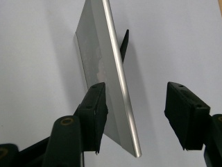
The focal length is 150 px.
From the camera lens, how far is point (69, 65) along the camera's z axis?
0.27 metres

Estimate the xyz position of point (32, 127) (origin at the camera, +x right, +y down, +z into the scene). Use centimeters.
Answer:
(-12.8, 7.2, 25.7)

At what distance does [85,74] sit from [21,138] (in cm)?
14.6

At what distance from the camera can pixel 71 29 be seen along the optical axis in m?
0.27

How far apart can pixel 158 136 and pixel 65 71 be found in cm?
20.7

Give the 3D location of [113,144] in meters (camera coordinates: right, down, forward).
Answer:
(0.005, 0.108, 0.270)

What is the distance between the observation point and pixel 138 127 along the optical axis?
0.28 m

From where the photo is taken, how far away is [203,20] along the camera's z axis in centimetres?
29.5

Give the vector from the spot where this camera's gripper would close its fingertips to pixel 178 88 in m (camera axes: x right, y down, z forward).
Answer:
(0.022, -0.003, -0.025)

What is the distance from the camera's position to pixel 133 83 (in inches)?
10.87

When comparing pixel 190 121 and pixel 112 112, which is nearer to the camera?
pixel 190 121

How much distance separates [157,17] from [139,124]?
20.8 centimetres

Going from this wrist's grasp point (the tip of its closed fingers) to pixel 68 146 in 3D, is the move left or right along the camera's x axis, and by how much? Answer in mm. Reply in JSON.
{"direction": "left", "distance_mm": 33}

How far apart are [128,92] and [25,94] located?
0.673ft

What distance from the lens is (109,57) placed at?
0.13m

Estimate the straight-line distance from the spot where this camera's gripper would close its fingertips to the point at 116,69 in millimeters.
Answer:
24

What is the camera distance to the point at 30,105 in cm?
25.7

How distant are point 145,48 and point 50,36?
16.9 cm

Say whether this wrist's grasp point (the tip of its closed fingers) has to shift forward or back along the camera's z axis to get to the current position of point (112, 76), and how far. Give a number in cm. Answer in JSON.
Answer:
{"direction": "forward", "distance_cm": 2.1}

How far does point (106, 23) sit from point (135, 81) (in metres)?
0.17

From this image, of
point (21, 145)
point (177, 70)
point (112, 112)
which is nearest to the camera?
point (112, 112)

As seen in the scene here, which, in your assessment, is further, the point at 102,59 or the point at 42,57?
the point at 42,57

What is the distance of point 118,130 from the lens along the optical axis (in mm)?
146

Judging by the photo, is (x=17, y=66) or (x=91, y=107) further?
(x=17, y=66)

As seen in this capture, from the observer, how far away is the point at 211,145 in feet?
0.21

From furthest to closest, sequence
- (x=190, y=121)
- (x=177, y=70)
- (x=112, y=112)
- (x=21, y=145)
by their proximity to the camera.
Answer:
(x=177, y=70) > (x=21, y=145) > (x=112, y=112) > (x=190, y=121)

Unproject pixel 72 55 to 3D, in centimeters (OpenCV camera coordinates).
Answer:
(-6.6, -4.9, 26.6)
